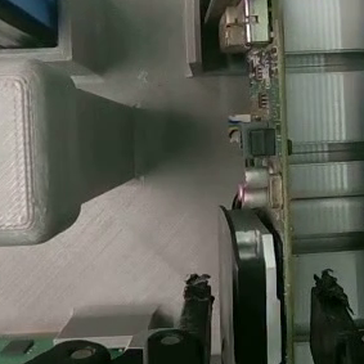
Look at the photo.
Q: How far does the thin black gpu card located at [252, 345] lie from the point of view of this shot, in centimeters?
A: That's 14.3cm.
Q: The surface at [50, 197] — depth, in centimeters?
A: Approximately 7.9cm.
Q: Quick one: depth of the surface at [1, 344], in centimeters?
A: It's about 21.9cm away.
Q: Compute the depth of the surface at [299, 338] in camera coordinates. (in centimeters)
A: Close to 22.4cm.
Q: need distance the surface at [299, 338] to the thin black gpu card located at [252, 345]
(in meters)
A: That's roughly 0.090m.
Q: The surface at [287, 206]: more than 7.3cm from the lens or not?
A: yes
